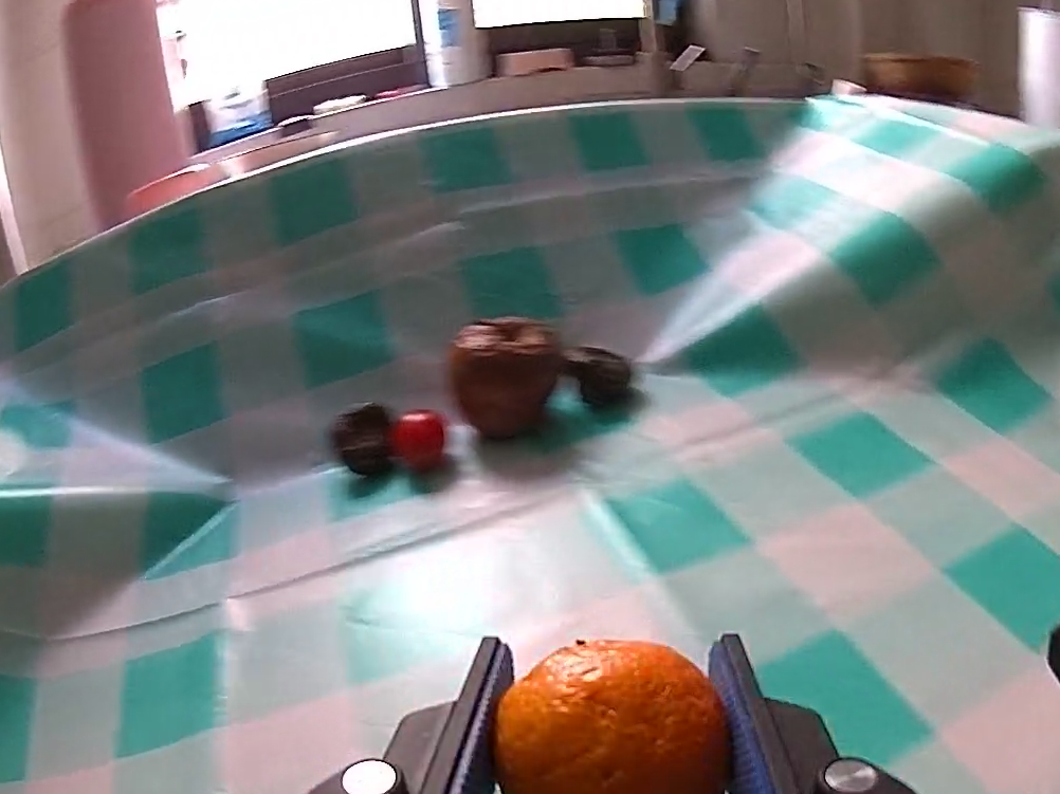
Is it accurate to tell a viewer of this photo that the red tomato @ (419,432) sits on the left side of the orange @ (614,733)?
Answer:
yes
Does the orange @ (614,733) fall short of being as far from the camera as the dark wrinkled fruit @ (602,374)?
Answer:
yes
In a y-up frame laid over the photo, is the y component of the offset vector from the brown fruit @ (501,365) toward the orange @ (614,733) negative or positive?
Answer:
negative
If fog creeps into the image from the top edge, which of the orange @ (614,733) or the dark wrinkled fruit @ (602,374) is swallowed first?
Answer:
the dark wrinkled fruit
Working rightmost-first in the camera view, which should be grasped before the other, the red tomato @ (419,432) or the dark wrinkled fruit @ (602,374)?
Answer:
the dark wrinkled fruit
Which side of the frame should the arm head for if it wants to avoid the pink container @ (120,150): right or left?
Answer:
right
